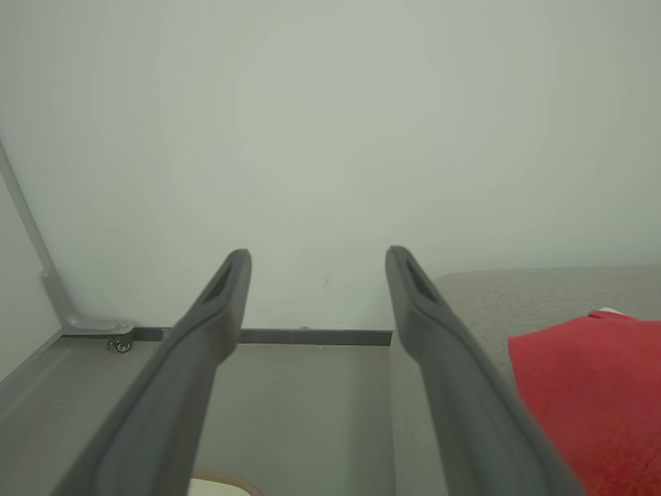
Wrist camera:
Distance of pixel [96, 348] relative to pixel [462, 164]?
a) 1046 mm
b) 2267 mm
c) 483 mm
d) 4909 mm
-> a)
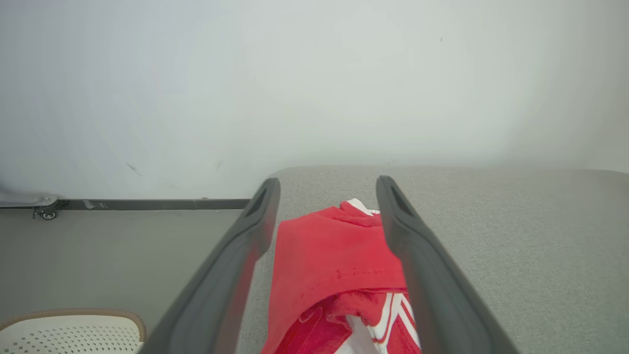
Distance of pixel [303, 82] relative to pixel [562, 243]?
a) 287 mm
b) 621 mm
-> b)
